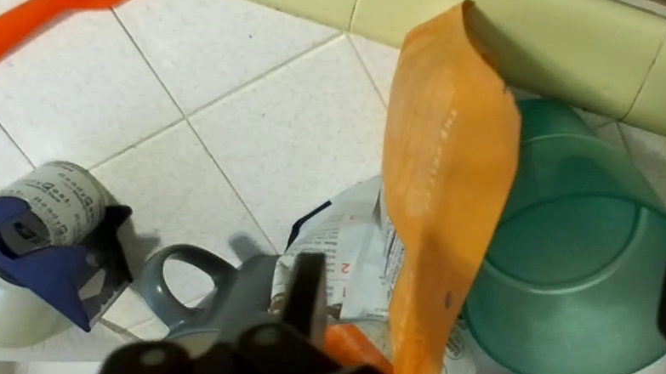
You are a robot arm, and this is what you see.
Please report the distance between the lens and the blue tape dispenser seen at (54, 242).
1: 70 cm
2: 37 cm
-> 2
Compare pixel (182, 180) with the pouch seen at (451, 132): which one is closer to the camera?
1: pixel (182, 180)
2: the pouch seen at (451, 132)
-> 2
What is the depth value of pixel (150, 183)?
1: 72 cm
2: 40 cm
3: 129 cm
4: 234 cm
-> 2
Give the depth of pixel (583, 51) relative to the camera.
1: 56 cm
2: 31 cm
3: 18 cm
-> 2
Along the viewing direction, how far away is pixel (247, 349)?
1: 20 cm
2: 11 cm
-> 2
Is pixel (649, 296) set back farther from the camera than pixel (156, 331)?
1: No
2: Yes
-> 1
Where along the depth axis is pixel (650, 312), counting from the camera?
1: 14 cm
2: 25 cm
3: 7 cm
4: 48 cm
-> 2
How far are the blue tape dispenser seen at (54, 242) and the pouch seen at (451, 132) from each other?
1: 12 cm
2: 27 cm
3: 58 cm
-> 2
